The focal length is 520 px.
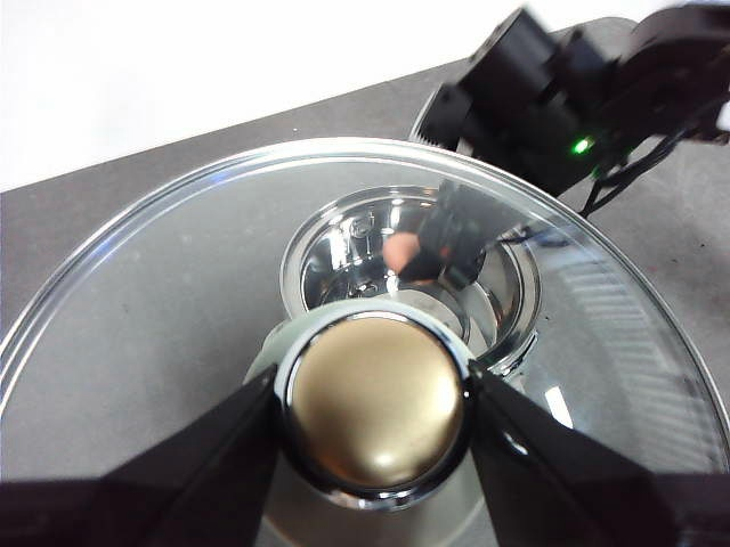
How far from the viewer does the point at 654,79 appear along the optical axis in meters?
0.291

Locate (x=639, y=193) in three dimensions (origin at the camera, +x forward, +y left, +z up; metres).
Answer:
(0.737, -0.376, 0.115)

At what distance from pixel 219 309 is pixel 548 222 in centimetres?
45.1

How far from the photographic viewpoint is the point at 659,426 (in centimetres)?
20.8

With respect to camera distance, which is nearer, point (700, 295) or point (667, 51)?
point (667, 51)

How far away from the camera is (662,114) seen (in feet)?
0.997

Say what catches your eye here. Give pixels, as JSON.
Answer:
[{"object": "glass lid", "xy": [172, 318]}, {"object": "egg", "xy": [399, 248]}, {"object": "bowl", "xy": [341, 244]}]

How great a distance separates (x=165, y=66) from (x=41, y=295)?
655mm

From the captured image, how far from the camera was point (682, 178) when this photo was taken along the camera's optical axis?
757 mm

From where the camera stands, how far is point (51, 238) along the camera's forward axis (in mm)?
683

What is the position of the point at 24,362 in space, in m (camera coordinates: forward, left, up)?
(0.167, 0.112, -0.029)

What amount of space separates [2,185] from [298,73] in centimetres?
45.9

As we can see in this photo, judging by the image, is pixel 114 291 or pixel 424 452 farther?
pixel 114 291

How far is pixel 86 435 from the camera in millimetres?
514

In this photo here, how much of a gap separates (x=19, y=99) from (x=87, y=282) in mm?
633

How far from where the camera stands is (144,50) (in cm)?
69.2

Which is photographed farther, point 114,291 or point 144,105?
point 144,105

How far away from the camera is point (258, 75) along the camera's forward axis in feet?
2.640
